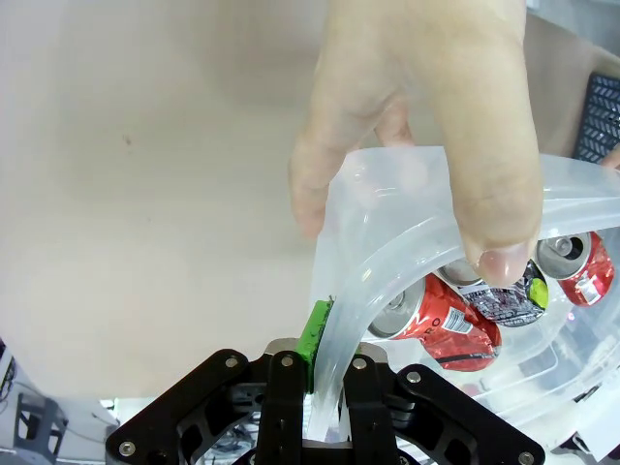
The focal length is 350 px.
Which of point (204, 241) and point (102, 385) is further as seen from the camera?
point (102, 385)

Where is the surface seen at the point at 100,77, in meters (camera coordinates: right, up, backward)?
(-0.200, 0.153, -0.268)

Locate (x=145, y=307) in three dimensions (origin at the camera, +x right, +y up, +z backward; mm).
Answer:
(-215, -92, -419)

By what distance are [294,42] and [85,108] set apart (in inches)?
8.42

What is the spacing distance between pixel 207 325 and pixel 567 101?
0.604 metres

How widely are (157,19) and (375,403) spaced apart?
333 mm

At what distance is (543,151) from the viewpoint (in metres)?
0.419

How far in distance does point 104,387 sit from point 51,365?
0.329 ft

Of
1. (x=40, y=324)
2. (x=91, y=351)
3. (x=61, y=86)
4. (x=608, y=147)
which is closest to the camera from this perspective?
(x=61, y=86)

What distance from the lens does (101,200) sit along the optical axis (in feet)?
1.092

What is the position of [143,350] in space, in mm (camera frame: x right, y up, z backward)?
(-244, -165, -458)

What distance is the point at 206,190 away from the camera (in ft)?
1.170

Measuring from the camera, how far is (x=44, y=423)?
159.6 cm

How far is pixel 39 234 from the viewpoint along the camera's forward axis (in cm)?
33.1

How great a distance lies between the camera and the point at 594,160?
1.221 feet

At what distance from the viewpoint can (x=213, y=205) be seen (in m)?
0.368

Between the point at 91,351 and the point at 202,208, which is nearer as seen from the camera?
the point at 202,208

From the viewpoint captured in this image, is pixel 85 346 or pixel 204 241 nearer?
pixel 204 241

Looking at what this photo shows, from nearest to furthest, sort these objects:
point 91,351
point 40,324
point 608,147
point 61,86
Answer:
point 61,86, point 608,147, point 40,324, point 91,351

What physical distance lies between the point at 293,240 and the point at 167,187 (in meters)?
0.157

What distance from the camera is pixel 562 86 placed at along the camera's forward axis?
0.368 m

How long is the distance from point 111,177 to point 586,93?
2.115 feet

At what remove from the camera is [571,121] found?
1.316ft
